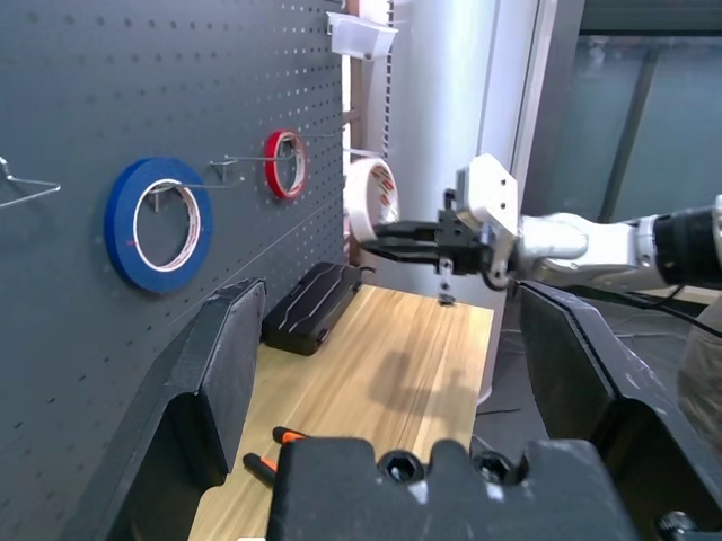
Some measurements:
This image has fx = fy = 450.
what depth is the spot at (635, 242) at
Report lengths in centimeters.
34.2 centimeters

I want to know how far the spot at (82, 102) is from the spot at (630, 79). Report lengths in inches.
71.8 inches

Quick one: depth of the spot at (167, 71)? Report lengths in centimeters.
37.5 centimeters

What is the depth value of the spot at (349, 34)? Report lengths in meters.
0.634 meters

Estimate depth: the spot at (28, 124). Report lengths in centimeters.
27.6 centimeters

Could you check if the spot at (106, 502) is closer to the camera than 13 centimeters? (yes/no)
Yes

